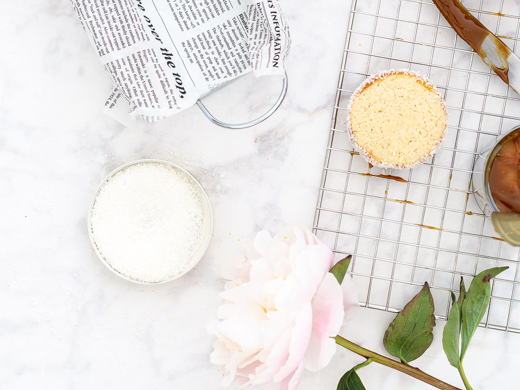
Q1. Can the hand, opened 8 cm, get around the cookie sandwich on cooling rack located at (396, 119)? Return a boolean.
A1. true

Q2. Determine whether the shredded coconut in bowl located at (150, 221) is narrower than 4.8 cm. Return a boolean.
A2. false

Q3. For my lab report, what is the width of the white ceramic bowl located at (199, 249)? Measure in cm. Tell me briefly.
A3. I'd say 8 cm.

Q4. Depth estimate for the cookie sandwich on cooling rack located at (396, 119), please. Measure in cm. Tell me briefly.
A4. Around 50 cm.

